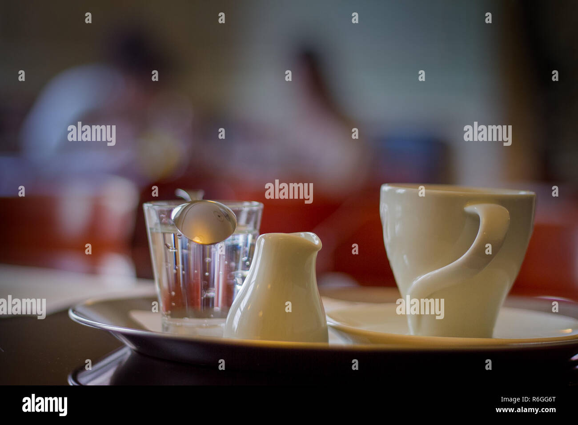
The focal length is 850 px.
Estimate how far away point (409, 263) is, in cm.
46.2
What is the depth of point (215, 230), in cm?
43.5
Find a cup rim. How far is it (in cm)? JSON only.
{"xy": [457, 190], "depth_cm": 49.3}
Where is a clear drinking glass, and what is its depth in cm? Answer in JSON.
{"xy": [198, 265], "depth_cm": 46.2}
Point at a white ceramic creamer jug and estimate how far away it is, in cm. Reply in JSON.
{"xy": [279, 292], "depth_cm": 41.3}
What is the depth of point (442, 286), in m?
0.437
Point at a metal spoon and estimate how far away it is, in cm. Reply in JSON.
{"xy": [204, 221], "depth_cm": 43.4}
